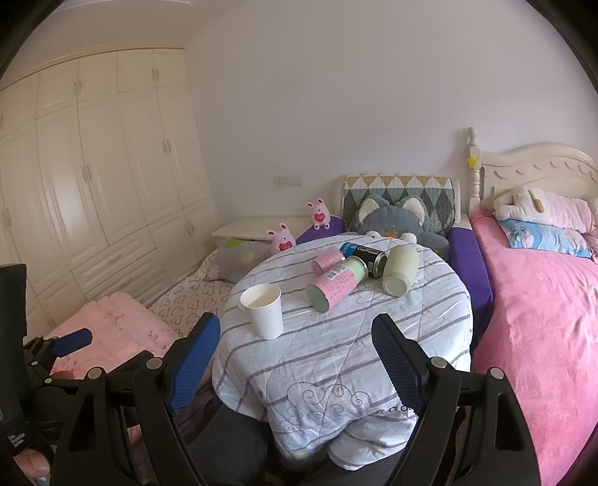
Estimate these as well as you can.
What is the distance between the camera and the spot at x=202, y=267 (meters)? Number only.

1.72

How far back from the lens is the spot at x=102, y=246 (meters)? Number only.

1.33

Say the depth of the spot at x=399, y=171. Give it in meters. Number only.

1.23

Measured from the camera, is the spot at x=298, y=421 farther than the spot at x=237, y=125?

No.

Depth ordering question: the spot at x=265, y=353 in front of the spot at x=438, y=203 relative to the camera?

Yes.

